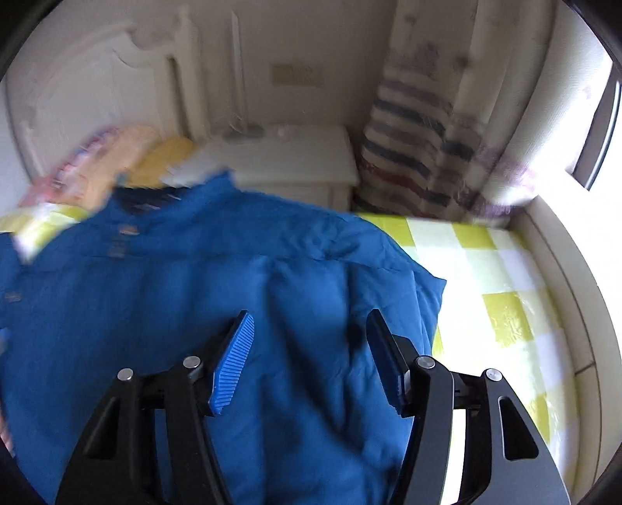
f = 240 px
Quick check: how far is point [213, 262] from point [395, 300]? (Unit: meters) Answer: Approx. 0.120 meters
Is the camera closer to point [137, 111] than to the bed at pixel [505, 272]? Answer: No
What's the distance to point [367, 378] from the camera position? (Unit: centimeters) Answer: Approx. 10.7 centimeters
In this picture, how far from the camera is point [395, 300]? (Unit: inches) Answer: Approx. 5.4 inches
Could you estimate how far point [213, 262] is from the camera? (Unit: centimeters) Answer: Approx. 15.4 centimeters
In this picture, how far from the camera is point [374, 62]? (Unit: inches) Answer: Approx. 22.9 inches
